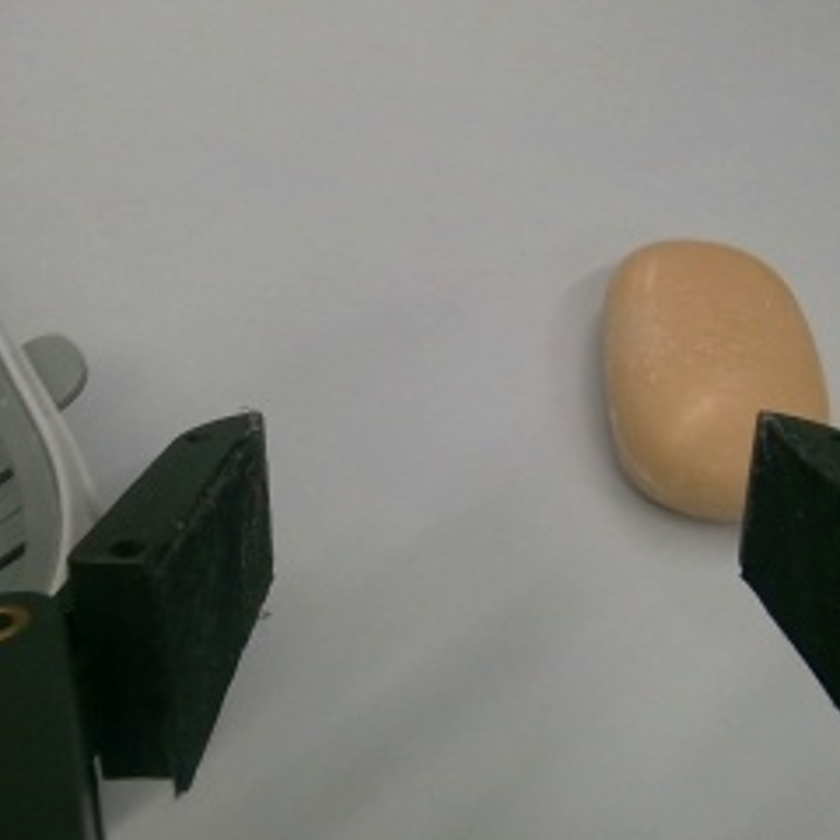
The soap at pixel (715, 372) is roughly 5.5 cm across.
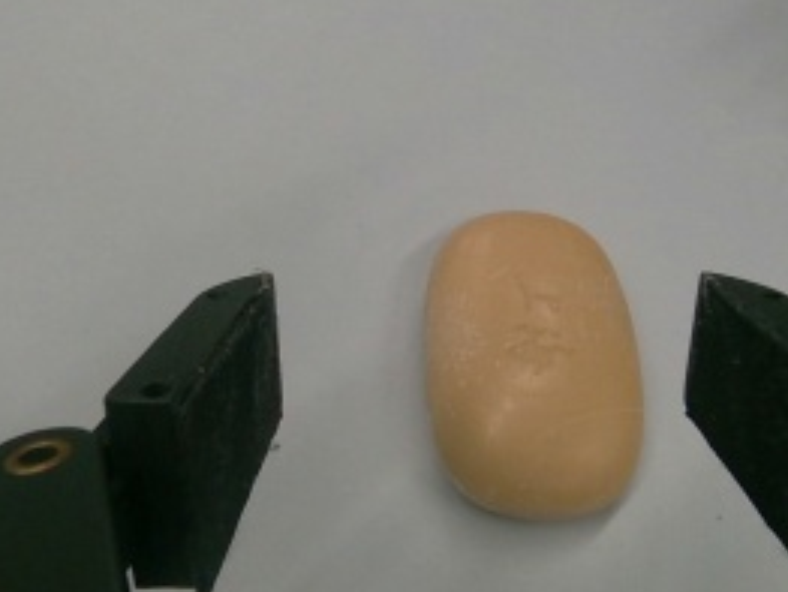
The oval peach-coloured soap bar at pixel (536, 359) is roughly 5.5 cm across.
